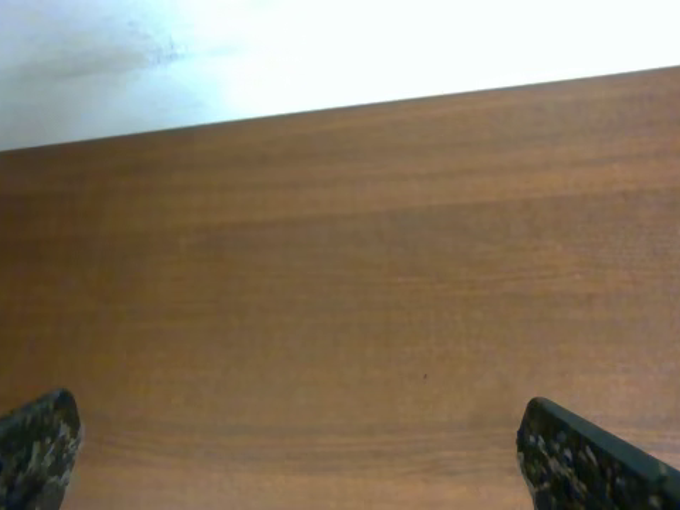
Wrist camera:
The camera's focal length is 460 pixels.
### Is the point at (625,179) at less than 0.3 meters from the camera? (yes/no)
no

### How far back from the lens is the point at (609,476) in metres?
The point at (609,476) sits 0.072 meters from the camera.

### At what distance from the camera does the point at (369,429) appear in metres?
The distance between the lens and the point at (369,429) is 0.455 meters.

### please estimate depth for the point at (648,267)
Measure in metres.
The camera is separated from the point at (648,267) by 0.470 meters.

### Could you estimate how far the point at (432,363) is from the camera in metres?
From the look of it, the point at (432,363) is 0.468 meters from the camera.

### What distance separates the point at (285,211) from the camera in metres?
Looking through the camera, the point at (285,211) is about 0.554 meters away.

